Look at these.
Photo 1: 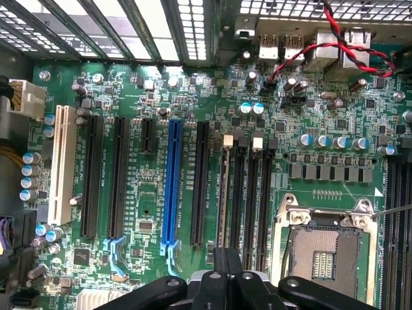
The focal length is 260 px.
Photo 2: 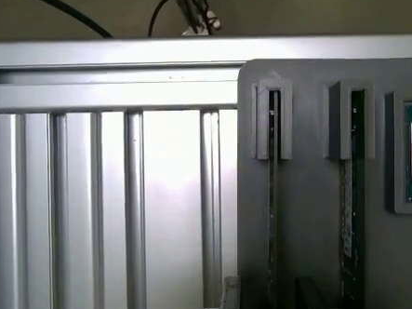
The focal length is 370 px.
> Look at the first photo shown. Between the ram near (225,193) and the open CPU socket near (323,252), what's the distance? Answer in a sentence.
The segment joining the ram near (225,193) and the open CPU socket near (323,252) has a length of 8.6cm.
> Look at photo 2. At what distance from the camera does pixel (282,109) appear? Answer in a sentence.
The range from the camera to pixel (282,109) is 15.7cm.
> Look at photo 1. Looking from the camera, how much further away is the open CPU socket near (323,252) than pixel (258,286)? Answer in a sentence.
The distance from the camera to the open CPU socket near (323,252) exceeds that to pixel (258,286) by 10.0cm.
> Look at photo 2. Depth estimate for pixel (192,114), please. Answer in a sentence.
The z-distance from the camera to pixel (192,114) is 19.3cm.
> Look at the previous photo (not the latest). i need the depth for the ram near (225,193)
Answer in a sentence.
The depth of the ram near (225,193) is 19.2cm.
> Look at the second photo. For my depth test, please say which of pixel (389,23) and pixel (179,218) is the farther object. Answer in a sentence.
Comparing pixel (389,23) with pixel (179,218), the object at greater depth is pixel (389,23).
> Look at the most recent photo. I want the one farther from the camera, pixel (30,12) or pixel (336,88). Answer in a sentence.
For pixel (30,12) versus pixel (336,88), the deeper object is pixel (30,12).
